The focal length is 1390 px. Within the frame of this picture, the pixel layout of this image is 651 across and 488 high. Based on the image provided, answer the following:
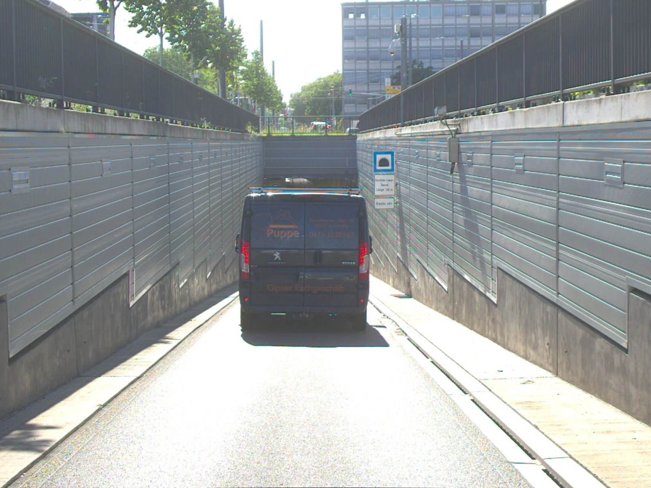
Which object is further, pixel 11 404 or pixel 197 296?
pixel 197 296

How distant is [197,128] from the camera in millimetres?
29281

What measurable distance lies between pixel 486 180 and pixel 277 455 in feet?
39.2

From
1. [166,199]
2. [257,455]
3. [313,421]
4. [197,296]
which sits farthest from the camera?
[197,296]

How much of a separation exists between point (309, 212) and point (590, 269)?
8.55 metres

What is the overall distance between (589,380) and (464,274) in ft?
36.4

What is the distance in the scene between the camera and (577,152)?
13.4 meters

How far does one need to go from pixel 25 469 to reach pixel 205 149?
20.9 meters

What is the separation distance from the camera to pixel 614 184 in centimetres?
1182

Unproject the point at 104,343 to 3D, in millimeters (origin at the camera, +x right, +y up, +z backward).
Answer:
(-2406, -1072, -15178)

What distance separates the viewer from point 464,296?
24.2m

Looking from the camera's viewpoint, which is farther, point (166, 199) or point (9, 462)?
point (166, 199)

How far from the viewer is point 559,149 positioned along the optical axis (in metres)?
14.4

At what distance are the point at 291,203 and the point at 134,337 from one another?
4219mm

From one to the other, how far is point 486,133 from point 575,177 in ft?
25.6

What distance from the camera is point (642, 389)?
10.8 m

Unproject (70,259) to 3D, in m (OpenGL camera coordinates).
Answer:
(-2.42, -0.15, -13.27)

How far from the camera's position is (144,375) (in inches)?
578

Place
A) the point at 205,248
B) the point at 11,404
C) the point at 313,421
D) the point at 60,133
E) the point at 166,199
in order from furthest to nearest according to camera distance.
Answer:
the point at 205,248, the point at 166,199, the point at 60,133, the point at 313,421, the point at 11,404

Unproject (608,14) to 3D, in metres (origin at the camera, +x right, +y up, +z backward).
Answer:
(2.64, 2.13, -13.04)

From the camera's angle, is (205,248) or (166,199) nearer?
(166,199)

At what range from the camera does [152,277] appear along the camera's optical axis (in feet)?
64.9

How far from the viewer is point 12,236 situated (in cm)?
1073
